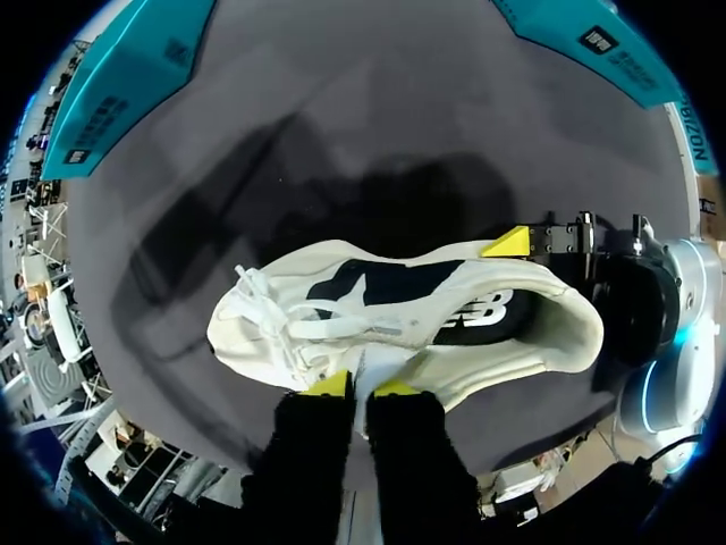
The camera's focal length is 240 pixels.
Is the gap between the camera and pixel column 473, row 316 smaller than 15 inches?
Yes
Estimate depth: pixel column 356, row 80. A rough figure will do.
Roughly 6 inches
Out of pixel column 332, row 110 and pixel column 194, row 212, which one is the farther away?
Pixel column 194, row 212
